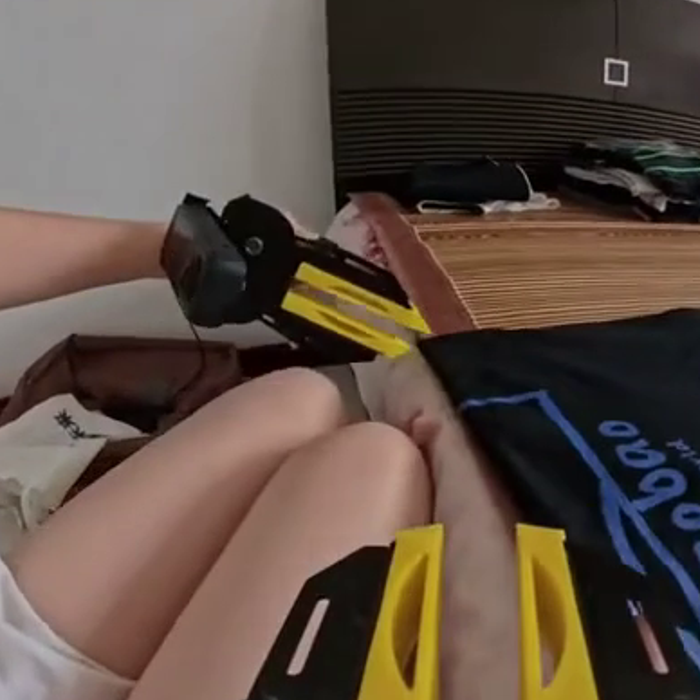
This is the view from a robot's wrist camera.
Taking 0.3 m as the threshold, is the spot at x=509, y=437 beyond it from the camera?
Yes.
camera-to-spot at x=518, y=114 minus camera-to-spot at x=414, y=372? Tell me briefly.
Depth difference is 0.931 m.
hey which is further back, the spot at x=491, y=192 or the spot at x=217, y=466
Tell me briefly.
The spot at x=491, y=192 is deeper.
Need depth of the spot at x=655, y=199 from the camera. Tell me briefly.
That's 1.135 m.
